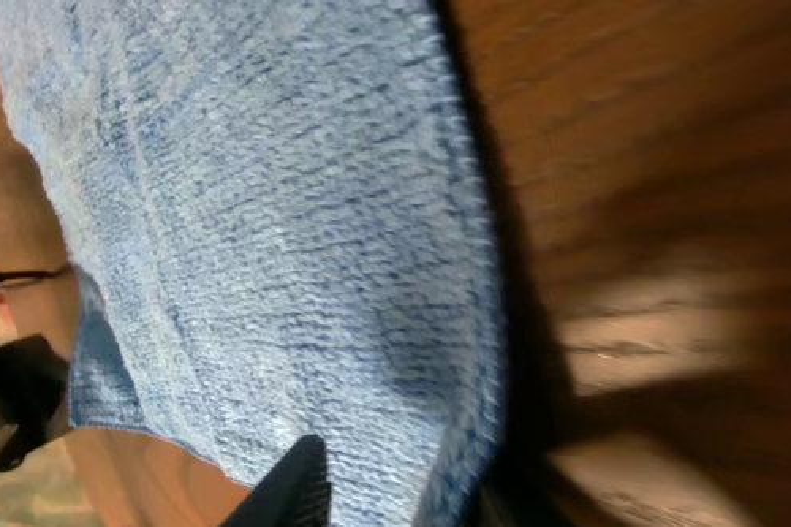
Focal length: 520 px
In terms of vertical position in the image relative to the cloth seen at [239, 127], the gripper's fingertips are further down.
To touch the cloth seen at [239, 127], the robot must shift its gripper 3 cm to the left, 6 cm up and 4 cm forward.
